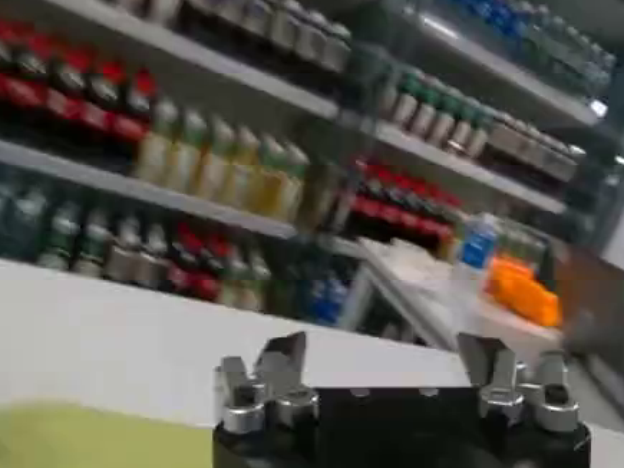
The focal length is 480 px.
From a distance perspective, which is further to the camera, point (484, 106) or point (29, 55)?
point (484, 106)

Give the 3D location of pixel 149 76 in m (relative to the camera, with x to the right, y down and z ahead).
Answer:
(-0.421, -0.412, 1.278)

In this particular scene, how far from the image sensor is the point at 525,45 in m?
1.488

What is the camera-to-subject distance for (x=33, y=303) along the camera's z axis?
462mm

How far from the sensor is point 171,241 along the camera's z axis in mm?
1341

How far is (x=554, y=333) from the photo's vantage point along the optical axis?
1.080 m

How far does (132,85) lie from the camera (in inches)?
46.59

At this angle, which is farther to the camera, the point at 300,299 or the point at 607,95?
the point at 607,95

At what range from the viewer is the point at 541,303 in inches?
43.41

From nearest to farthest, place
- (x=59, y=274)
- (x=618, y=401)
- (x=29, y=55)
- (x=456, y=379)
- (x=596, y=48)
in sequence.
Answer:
(x=59, y=274) < (x=456, y=379) < (x=618, y=401) < (x=29, y=55) < (x=596, y=48)

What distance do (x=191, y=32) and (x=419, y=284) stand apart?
0.828 metres

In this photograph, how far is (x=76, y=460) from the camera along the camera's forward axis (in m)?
0.300

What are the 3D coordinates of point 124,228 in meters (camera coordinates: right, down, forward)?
(-0.488, -0.013, 1.289)

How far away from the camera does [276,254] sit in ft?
4.752

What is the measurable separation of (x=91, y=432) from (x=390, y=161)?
1456 millimetres

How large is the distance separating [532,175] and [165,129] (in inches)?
49.26

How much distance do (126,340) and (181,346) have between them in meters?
0.050

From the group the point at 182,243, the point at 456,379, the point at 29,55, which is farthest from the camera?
the point at 182,243

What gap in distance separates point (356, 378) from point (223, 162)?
852mm

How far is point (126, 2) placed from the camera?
1115 millimetres

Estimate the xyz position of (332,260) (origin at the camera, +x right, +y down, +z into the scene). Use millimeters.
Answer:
(69, 87, 1555)

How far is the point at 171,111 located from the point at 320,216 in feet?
1.498

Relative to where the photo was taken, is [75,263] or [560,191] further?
[560,191]
